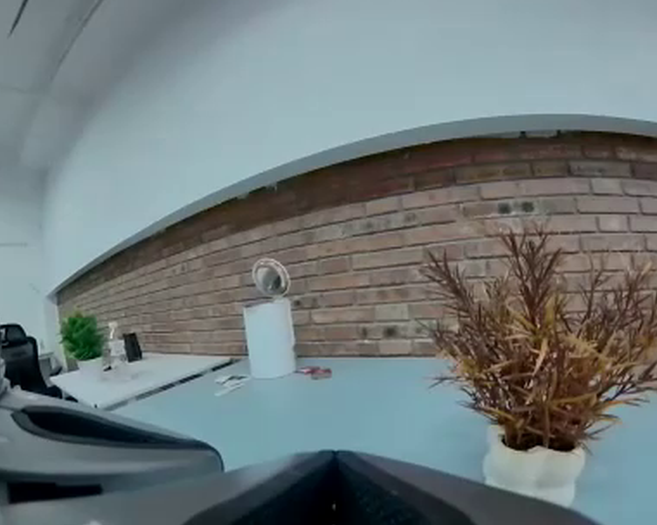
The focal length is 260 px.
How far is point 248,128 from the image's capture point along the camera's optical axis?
3.013ft

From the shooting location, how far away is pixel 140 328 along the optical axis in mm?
1360

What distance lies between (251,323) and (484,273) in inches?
26.85

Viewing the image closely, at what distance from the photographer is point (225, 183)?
94.1 cm

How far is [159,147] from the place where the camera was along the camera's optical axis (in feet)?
3.792

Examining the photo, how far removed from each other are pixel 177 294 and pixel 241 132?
814 mm

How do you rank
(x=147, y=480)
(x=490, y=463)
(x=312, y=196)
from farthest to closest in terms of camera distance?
(x=312, y=196) > (x=490, y=463) > (x=147, y=480)

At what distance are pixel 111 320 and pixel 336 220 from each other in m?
1.799

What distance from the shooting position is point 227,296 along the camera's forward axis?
1064 mm

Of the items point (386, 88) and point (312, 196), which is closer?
point (386, 88)

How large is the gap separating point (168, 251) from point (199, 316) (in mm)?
407

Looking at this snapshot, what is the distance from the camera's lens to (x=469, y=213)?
72.2cm

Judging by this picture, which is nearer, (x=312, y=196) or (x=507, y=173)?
(x=507, y=173)

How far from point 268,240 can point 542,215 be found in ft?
2.970

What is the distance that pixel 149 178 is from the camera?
3.845ft

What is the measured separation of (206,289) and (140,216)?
0.537m

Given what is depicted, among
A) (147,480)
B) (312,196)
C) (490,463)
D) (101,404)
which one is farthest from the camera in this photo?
(312,196)

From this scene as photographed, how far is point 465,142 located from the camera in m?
0.742

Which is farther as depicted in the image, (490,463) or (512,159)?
(512,159)

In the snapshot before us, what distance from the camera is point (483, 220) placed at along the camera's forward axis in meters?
0.705

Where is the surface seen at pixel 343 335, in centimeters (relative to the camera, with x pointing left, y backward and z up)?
(-4.9, -84.0, -24.2)

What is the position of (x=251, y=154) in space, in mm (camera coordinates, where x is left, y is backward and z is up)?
(264, -900, 382)

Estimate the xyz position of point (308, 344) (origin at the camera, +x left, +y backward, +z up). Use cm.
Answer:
(7.2, -89.0, -28.9)
